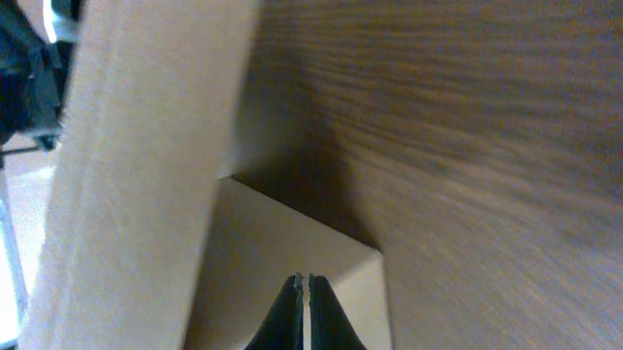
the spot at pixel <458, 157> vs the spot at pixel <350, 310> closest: spot at pixel <458, 157>
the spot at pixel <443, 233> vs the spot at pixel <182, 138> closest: spot at pixel <182, 138>
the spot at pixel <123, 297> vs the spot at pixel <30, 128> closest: spot at pixel <123, 297>
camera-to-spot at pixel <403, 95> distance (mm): 110
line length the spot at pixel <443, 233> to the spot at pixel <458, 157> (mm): 32
